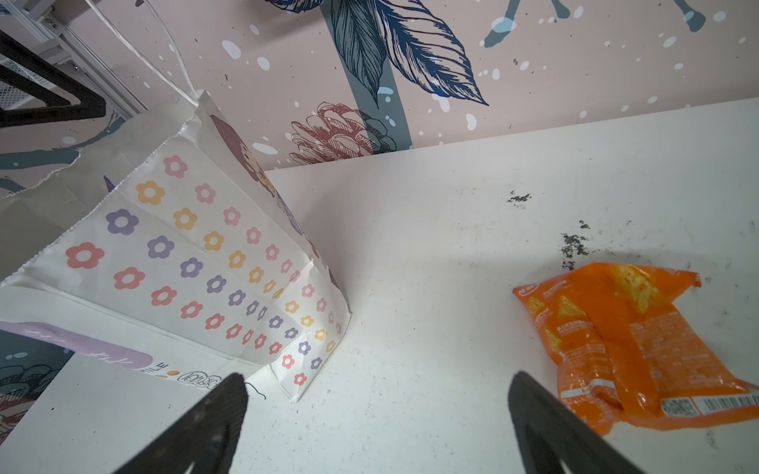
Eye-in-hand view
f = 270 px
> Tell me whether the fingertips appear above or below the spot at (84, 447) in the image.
In the image, the fingertips are above the spot at (84, 447).
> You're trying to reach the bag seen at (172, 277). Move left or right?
It's left for the bag seen at (172, 277).
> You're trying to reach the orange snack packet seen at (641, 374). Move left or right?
It's right for the orange snack packet seen at (641, 374).
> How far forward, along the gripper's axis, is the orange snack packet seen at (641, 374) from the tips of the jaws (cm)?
Looks like 5.8 centimetres.
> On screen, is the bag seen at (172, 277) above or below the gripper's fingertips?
In the picture, the bag seen at (172, 277) is above the gripper's fingertips.
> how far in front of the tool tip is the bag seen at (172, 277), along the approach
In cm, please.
8.3 centimetres ahead.
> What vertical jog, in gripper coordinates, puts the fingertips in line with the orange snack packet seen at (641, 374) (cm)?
In the end effector's frame, the vertical correction needed to align with the orange snack packet seen at (641, 374) is 7.6 centimetres down.
